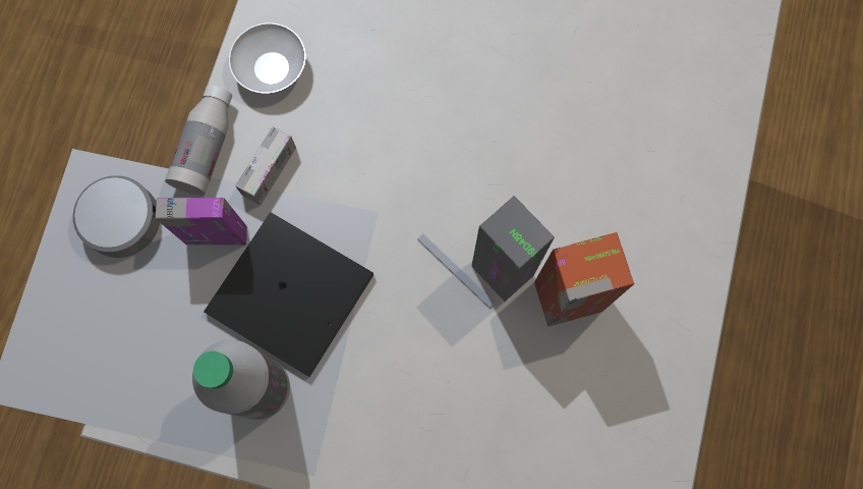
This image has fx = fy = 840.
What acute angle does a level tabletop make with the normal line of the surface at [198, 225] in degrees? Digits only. 0
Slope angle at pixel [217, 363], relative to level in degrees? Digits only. 0
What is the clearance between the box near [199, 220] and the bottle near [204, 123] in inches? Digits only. 1.3
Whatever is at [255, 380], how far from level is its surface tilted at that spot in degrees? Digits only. 63
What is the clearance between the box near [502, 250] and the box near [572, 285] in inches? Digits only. 0.2
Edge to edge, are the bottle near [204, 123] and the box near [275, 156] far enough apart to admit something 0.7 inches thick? Yes
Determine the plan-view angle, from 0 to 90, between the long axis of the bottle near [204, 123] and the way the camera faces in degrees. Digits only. 16
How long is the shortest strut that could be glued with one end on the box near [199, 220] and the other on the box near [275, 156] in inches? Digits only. 1.1
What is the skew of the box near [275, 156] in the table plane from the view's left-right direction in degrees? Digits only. 62
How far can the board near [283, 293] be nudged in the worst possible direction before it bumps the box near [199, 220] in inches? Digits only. 0.2
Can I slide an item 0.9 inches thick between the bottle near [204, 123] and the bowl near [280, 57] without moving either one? No
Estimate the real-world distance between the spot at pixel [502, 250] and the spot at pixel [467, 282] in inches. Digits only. 6.4
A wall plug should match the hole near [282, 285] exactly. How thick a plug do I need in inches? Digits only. 0.4
